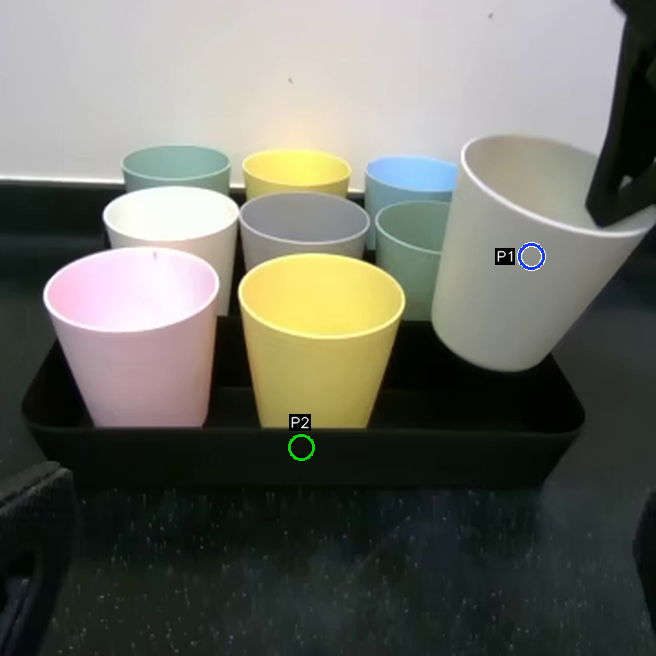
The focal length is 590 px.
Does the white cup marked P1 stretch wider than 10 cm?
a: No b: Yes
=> a
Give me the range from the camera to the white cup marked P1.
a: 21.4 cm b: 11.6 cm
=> a
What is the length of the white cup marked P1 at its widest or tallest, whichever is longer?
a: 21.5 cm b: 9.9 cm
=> b
